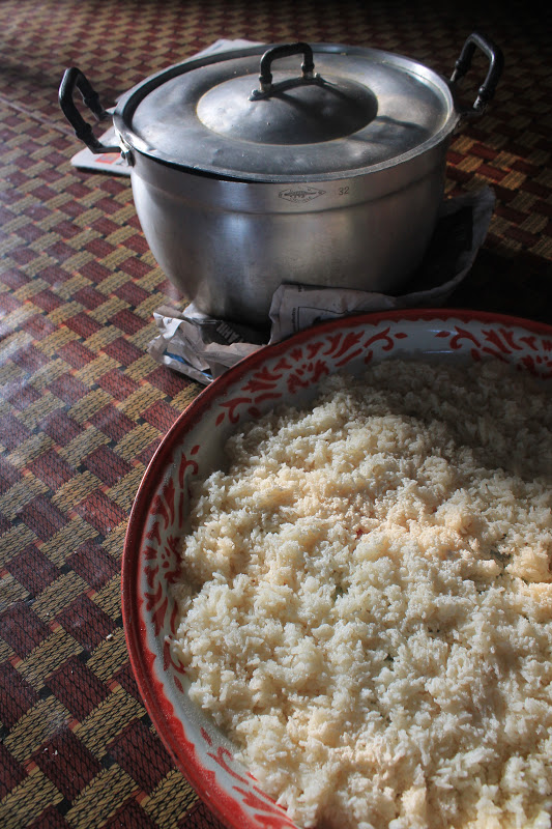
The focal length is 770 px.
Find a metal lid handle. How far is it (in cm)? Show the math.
Location: (285, 54)
Edges: (259, 77), (312, 50)
Span in the image = √((312 − 259)² + (77 − 50)²) = 59 px
Actual span ≈ 5.5 cm
Depth = focal length × actual span ÷ span in the image = 770 × 5.5 ÷ 59 = 71.8 cm
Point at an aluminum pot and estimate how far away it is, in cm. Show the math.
Location: (286, 167)
Edges: (93, 151), (482, 111)
Span in the image = √((482 − 93)² + (151 − 111)²) = 391 px
Actual span ≈ 36.5 cm
Depth = focal length × actual span ÷ span in the image = 770 × 36.5 ÷ 391 = 71.9 cm
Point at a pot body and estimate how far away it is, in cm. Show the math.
Location: (287, 230)
Edges: (147, 239), (436, 218)
Span in the image = √((436 − 147)² + (239 − 218)²) = 290 px
Actual span ≈ 26.8 cm
Depth = focal length × actual span ÷ span in the image = 770 × 26.8 ÷ 290 = 71.2 cm
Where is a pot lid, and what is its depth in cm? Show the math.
Location: (288, 112)
Edges: (114, 118), (453, 106)
Span in the image = √((453 − 114)² + (118 − 106)²) = 339 px
Actual span ≈ 32.1 cm
Depth = focal length × actual span ÷ span in the image = 770 × 32.1 ÷ 339 = 72.9 cm
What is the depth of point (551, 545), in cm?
60.3
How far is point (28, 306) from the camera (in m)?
0.939
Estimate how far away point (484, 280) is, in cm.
89.3
